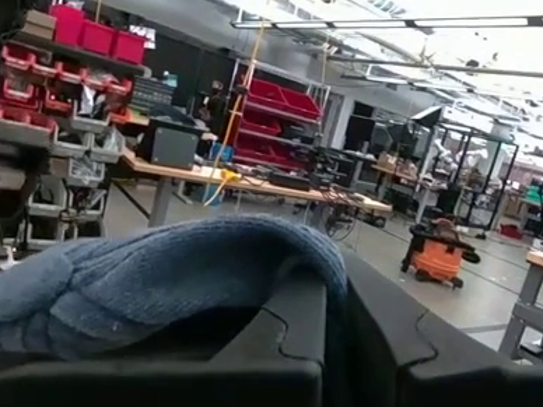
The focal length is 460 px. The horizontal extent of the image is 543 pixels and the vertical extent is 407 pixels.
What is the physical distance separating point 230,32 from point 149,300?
576.5 cm

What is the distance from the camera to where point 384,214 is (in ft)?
10.232

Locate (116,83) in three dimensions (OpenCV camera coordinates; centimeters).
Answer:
(-70.7, -55.3, 206.3)

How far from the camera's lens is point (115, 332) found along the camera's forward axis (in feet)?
0.378

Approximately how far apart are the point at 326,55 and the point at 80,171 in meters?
4.362

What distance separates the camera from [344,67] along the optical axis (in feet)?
19.282

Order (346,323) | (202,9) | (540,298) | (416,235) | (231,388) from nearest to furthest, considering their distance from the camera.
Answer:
(231,388) → (346,323) → (540,298) → (416,235) → (202,9)

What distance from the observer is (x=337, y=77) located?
5873 mm

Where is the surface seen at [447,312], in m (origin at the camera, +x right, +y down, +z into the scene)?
(1.381, 0.856, 3.503)

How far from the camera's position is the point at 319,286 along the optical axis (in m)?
0.084

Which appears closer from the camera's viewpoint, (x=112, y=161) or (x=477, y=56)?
(x=112, y=161)

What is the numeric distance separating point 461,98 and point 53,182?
533.7 cm

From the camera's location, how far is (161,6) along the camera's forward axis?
5148mm

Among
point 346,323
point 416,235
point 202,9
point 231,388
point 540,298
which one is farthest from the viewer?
point 202,9

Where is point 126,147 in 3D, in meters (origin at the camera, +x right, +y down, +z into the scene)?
(-0.752, -0.293, 2.354)

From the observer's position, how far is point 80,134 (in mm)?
2033

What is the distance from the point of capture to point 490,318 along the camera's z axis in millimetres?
3611

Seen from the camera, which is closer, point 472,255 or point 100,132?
point 100,132

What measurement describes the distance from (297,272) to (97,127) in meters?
2.131

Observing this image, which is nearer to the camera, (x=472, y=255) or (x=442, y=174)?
(x=472, y=255)

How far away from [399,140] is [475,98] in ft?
3.713

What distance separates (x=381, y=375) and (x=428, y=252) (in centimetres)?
440.2

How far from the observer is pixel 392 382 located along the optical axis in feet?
0.201
